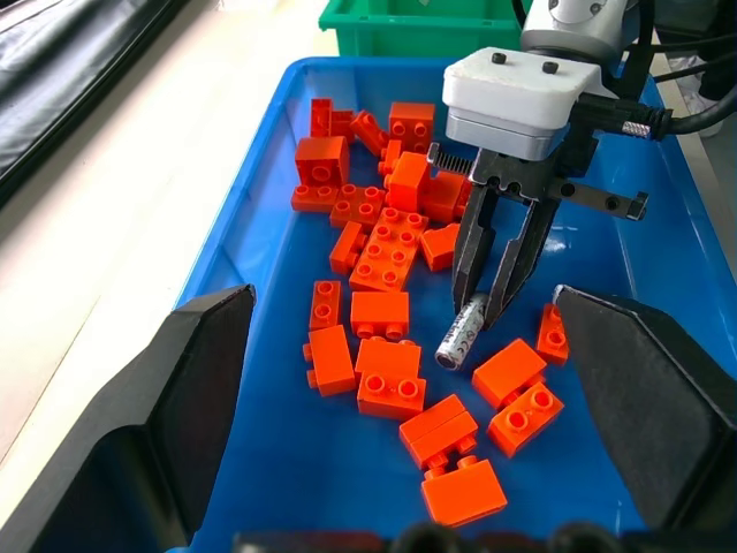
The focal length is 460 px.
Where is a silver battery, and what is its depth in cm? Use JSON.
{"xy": [454, 348], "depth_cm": 21.2}
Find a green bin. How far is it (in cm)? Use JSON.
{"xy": [372, 28], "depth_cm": 30.0}
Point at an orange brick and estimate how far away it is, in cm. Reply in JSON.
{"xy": [521, 421], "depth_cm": 18.9}
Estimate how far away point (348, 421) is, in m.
0.210
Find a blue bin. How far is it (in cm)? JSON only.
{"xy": [308, 463], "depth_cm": 20.0}
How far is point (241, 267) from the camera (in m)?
0.224
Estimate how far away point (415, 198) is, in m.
0.261
